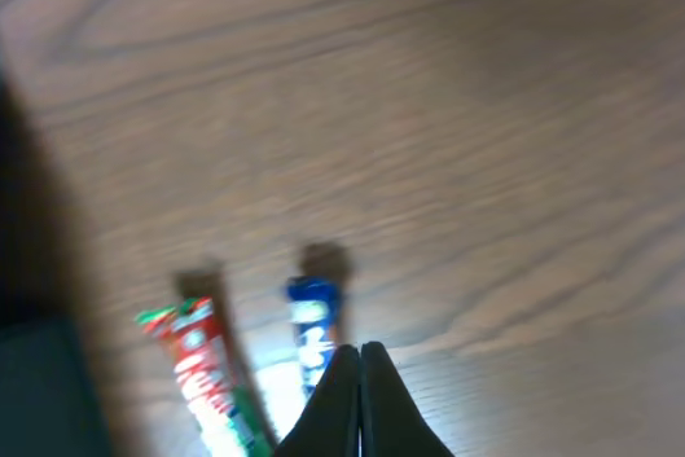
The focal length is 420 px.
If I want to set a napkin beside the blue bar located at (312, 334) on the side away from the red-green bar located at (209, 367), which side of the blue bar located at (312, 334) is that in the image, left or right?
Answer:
right
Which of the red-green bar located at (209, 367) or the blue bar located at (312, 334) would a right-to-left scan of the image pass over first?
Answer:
the blue bar
